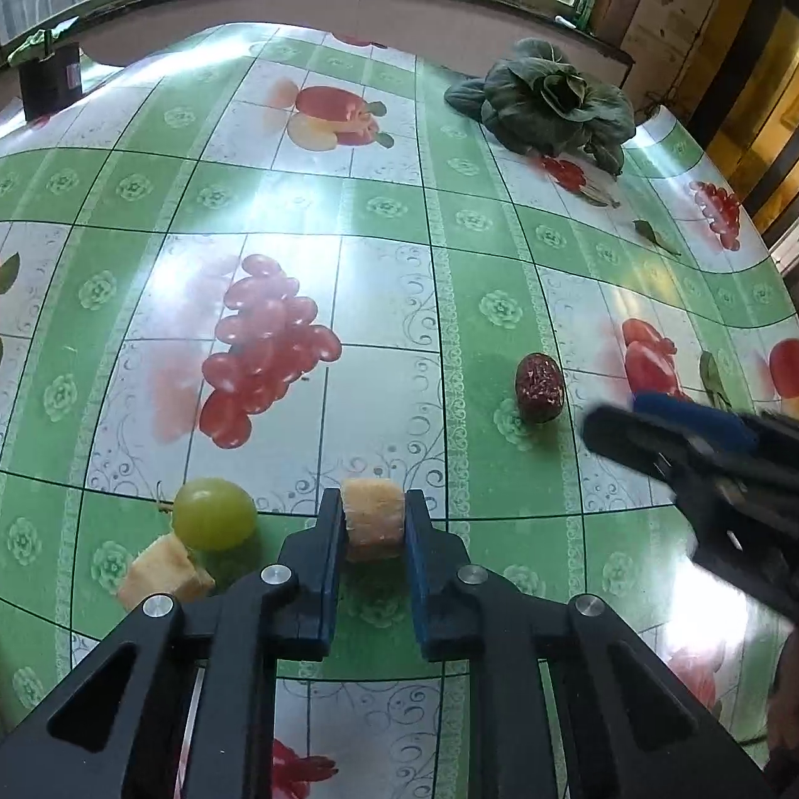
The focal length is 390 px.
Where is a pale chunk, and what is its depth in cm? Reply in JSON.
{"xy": [373, 503], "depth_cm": 10.8}
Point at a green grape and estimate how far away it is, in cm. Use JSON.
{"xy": [212, 512], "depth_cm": 10.7}
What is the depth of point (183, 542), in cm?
10.5
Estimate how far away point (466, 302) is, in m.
0.175
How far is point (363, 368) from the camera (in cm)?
15.4
